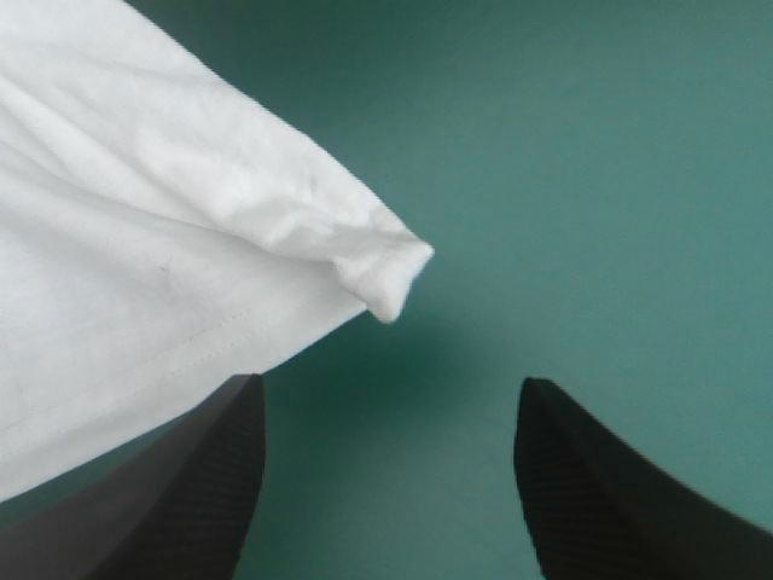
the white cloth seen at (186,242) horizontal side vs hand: Left.
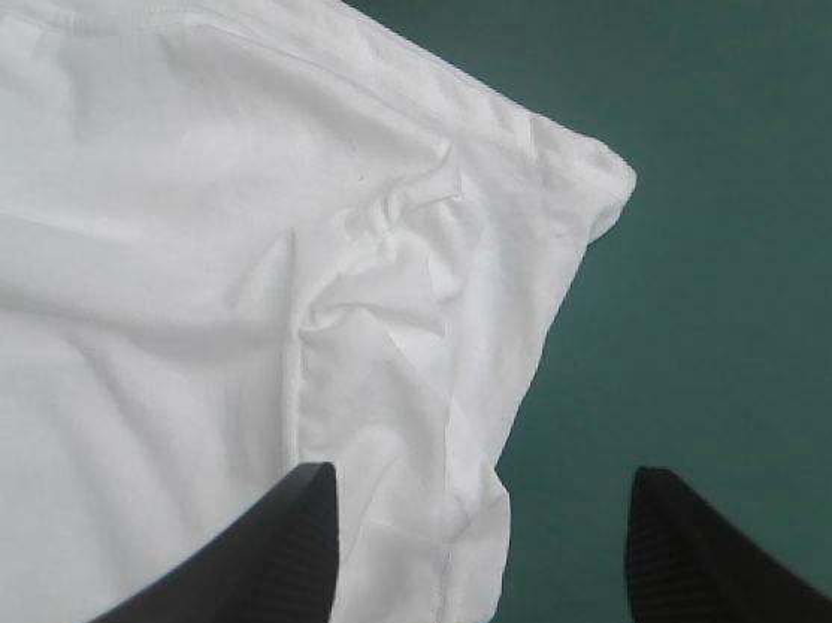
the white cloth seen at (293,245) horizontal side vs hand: Left.
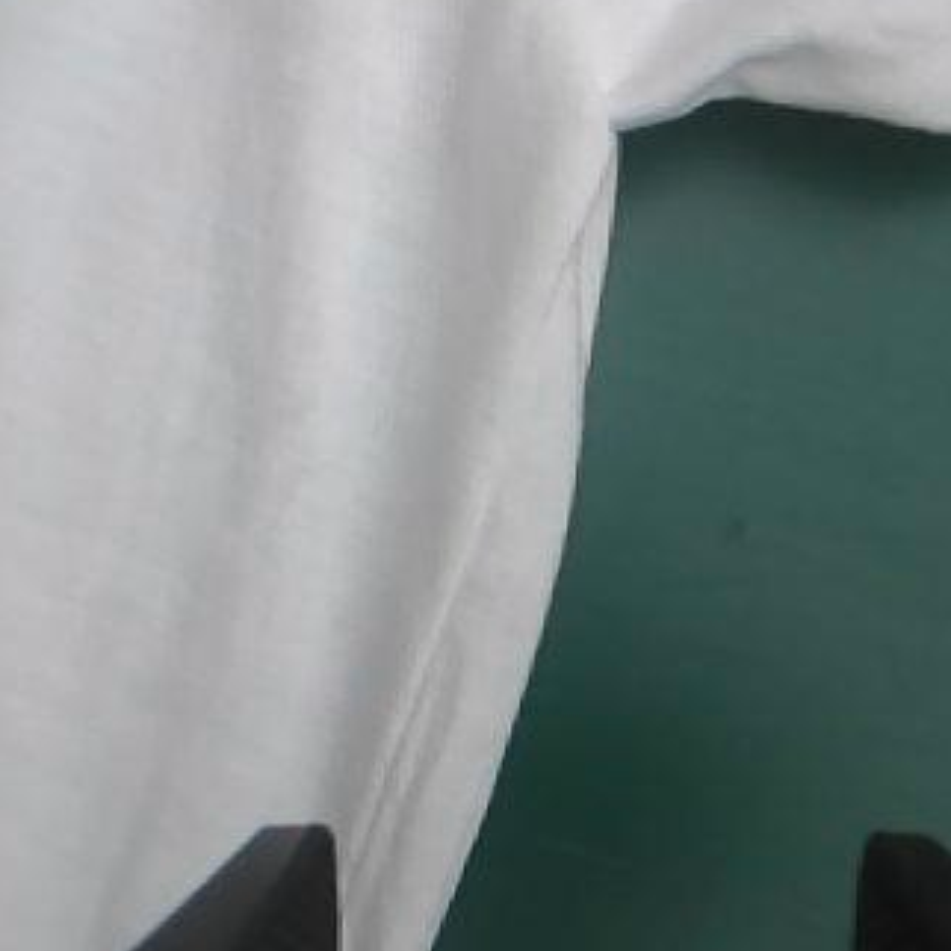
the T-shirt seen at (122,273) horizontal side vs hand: Left.
